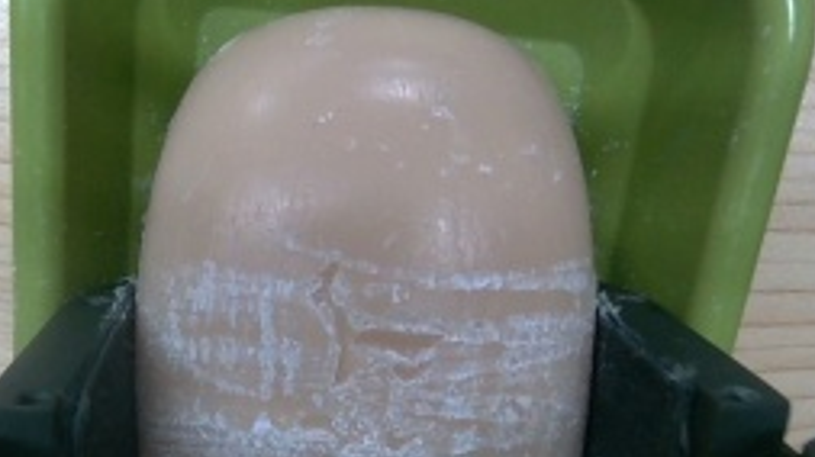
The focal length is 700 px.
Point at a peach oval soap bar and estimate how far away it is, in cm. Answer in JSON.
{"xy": [365, 271], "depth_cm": 6.9}
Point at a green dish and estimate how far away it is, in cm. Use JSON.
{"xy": [661, 11], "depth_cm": 9.3}
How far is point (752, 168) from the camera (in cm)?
8.3
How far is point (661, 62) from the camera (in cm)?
9.6
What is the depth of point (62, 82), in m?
0.083
